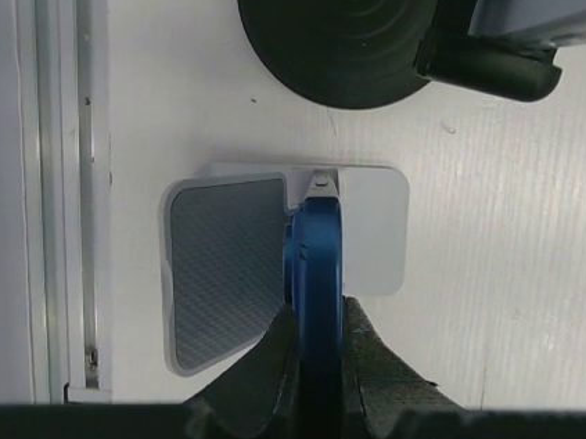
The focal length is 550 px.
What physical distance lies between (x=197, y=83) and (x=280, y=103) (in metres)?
0.04

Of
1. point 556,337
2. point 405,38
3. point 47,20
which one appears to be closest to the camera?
point 405,38

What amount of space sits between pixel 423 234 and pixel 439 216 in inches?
0.49

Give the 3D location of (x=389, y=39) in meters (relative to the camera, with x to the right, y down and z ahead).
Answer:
(0.045, -0.083, 0.253)

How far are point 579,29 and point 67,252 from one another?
308mm

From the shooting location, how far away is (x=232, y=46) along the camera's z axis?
27.5 cm

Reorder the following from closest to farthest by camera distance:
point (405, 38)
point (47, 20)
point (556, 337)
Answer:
point (405, 38) < point (556, 337) < point (47, 20)

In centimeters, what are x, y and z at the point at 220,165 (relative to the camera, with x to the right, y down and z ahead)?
(-3.7, -2.7, 28.4)

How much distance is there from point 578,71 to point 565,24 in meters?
0.22

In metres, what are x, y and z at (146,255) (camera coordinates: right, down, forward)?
(-0.078, 0.020, 0.297)

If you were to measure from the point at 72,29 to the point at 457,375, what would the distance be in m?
0.28

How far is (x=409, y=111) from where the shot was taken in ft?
0.88

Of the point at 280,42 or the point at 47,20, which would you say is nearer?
the point at 280,42

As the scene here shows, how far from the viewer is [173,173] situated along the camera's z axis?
0.29m

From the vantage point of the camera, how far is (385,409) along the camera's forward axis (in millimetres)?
73

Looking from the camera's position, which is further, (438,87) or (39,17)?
(39,17)

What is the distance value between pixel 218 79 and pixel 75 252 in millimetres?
132

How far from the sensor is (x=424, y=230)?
0.904ft

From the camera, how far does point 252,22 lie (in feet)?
0.87

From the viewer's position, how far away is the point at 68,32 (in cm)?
30.4

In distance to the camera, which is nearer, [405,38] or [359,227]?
[405,38]

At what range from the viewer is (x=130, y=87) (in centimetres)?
28.5

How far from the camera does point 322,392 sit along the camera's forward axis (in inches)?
3.82
